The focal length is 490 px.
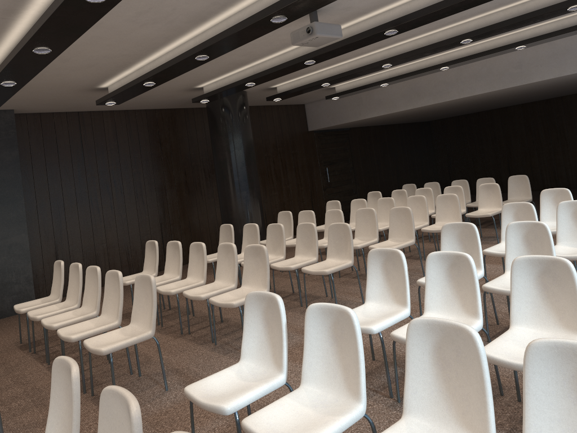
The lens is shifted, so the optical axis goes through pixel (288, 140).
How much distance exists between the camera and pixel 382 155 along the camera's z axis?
1433 centimetres

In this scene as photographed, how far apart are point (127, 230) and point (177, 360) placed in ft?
16.3

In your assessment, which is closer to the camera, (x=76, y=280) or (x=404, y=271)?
(x=404, y=271)

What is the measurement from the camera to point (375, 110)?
10.9 m

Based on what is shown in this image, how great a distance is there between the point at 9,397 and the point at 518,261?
4.30 meters

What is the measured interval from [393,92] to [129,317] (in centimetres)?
679

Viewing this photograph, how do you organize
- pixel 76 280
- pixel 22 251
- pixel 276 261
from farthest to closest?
pixel 22 251 → pixel 276 261 → pixel 76 280

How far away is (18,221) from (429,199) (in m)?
6.93

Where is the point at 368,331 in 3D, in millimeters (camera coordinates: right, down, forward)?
(550, 1308, 3383)

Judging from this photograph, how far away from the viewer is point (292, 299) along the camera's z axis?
6162mm

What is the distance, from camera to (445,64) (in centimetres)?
824

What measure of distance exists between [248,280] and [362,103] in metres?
6.80

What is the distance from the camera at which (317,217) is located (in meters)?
12.3

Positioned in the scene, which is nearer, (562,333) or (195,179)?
(562,333)

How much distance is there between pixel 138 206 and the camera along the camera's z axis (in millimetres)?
9372

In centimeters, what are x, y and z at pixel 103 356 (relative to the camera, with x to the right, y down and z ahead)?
(-188, 219, 501)

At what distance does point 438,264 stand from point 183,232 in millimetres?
7215

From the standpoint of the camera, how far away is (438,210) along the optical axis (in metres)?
7.51

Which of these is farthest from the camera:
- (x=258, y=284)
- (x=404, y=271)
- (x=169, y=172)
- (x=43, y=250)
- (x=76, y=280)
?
(x=169, y=172)

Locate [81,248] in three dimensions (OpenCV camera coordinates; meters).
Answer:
(-3.60, 1.89, 8.61)

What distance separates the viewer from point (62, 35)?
392cm

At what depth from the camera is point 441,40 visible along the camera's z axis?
6.51m

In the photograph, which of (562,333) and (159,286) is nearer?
(562,333)
